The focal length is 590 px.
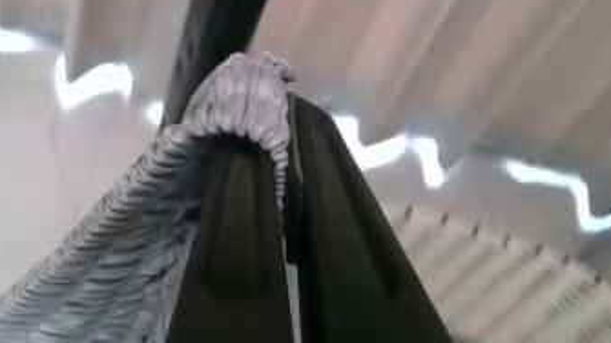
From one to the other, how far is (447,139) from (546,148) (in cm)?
17.7

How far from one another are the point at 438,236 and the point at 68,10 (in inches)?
27.80

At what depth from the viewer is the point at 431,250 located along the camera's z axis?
0.560m

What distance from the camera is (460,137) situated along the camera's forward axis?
114.3 cm

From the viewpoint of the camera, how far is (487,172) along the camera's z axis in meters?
1.197

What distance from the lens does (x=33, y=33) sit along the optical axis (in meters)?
1.006

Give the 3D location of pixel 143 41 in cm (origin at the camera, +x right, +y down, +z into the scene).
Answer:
(-27.3, -22.0, 96.1)

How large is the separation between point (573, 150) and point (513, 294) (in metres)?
0.658

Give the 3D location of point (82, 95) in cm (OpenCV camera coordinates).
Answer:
(-40.7, -13.8, 103.4)

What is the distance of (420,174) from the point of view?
119.5cm

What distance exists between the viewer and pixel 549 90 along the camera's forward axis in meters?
1.049

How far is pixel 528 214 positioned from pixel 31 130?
940 mm

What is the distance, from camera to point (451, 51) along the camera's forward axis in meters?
1.005

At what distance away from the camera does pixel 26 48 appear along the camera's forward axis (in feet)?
3.361

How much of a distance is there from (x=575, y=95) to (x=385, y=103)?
312 mm

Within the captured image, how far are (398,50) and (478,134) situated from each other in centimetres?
23.6

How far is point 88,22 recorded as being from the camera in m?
0.926

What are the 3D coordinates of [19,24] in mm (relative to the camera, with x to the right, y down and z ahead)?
(-517, -265, 997)
